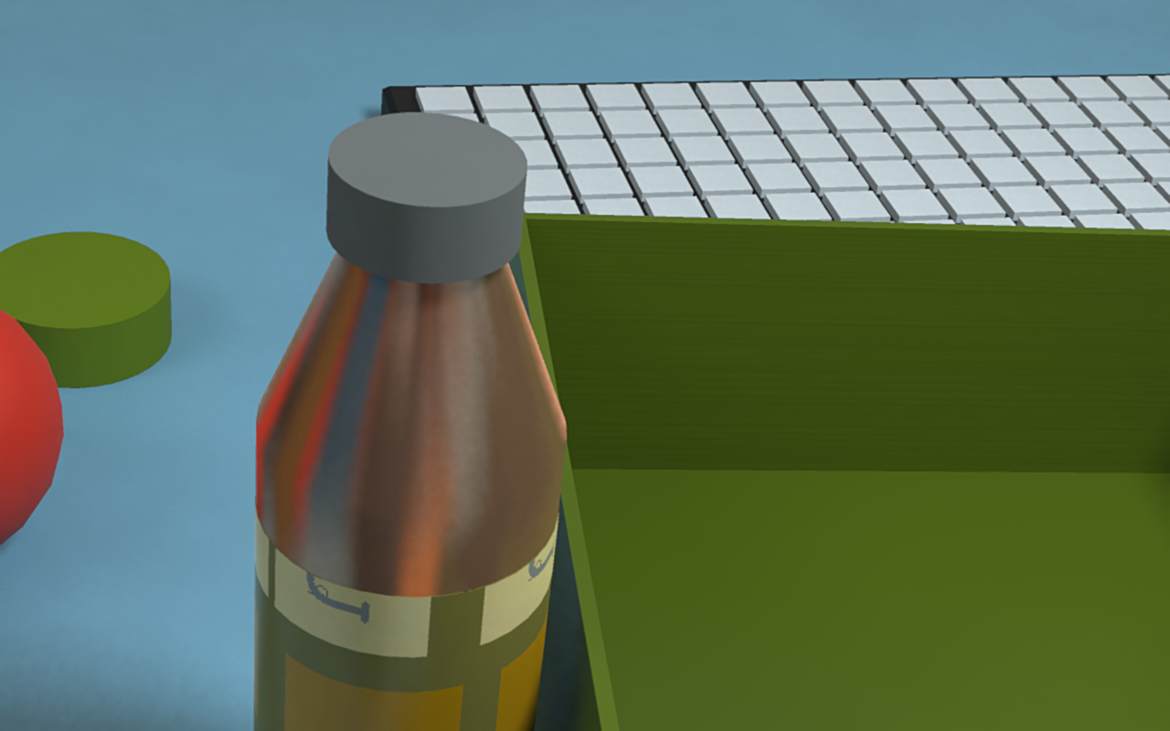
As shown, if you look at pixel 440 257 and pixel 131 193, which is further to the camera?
pixel 131 193

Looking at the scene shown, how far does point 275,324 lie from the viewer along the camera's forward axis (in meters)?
0.549

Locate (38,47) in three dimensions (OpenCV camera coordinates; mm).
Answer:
(-187, -109, 678)

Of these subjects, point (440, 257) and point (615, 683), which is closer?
point (440, 257)

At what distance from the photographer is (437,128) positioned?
0.307 meters

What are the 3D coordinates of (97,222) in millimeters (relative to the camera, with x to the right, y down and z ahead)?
(-144, -42, 585)

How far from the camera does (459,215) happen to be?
0.288 metres

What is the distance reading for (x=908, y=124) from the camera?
65.4 centimetres

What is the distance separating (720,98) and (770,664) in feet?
0.857

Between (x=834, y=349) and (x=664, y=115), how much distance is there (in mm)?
174

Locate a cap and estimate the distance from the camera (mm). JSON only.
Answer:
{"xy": [90, 304], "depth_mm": 514}

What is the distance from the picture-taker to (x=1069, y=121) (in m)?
0.668

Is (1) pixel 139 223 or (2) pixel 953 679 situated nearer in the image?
(2) pixel 953 679

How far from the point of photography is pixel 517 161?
0.986 feet

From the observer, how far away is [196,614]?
44.7 cm

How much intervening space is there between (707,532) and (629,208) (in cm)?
13.6

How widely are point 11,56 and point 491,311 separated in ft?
1.376

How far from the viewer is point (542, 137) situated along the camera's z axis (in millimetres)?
622
